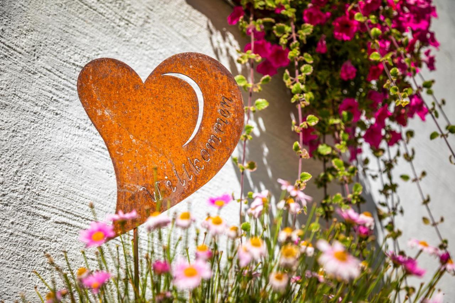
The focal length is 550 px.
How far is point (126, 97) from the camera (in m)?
0.801
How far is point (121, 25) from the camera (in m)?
1.049
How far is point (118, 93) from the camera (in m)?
0.797
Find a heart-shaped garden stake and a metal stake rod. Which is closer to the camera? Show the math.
Heart-shaped garden stake: at (162, 128), depth ≈ 80.8 cm
Metal stake rod: at (135, 263), depth ≈ 73.1 cm
Comparison: 73.1 < 80.8
Answer: metal stake rod
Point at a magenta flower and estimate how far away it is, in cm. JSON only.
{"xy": [190, 273], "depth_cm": 59.4}
